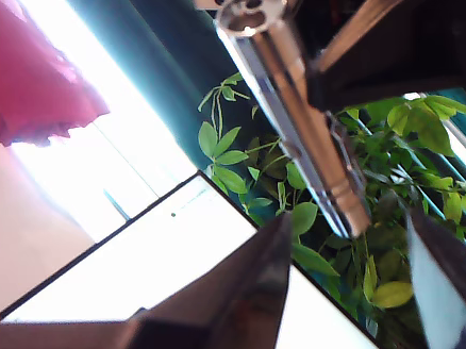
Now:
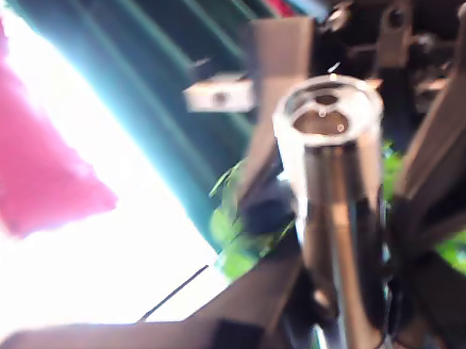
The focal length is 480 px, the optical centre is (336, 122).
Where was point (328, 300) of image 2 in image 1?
moved
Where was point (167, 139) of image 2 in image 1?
[151, 56]
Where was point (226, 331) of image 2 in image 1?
on the gripper
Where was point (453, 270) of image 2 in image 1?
on the gripper
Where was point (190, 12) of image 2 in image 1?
out of view
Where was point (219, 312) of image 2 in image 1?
on the gripper
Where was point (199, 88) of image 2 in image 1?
moved
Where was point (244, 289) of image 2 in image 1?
on the gripper
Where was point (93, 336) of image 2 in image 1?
on the gripper
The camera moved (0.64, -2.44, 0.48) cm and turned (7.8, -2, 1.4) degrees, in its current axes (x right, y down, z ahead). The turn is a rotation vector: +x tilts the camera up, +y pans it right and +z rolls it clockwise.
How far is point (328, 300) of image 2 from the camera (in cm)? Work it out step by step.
Same point in image 1: it moved, so can't triangulate
Depth by eye ≈ 9.3 cm
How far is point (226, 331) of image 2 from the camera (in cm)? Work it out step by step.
Same point in image 1: it moves with the camera, so can't triangulate
Depth by eye ≈ 6.0 cm
